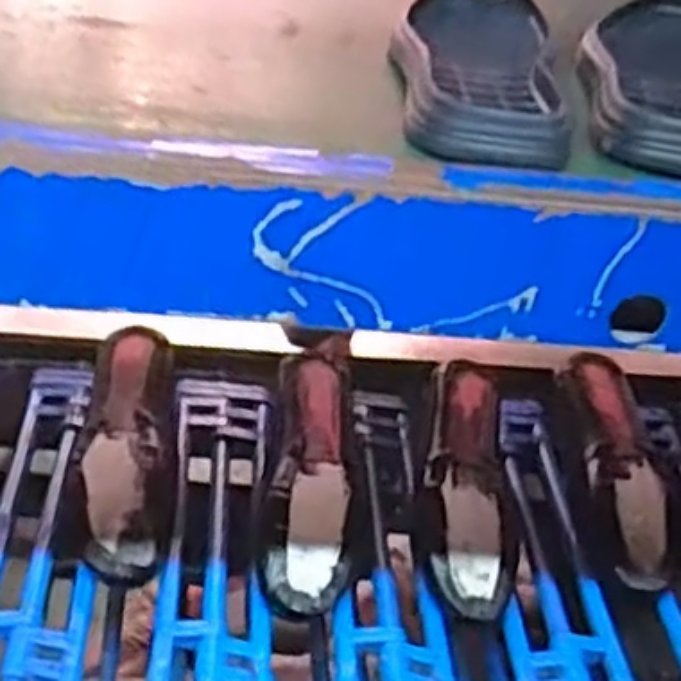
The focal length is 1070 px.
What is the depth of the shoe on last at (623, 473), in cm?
100.8
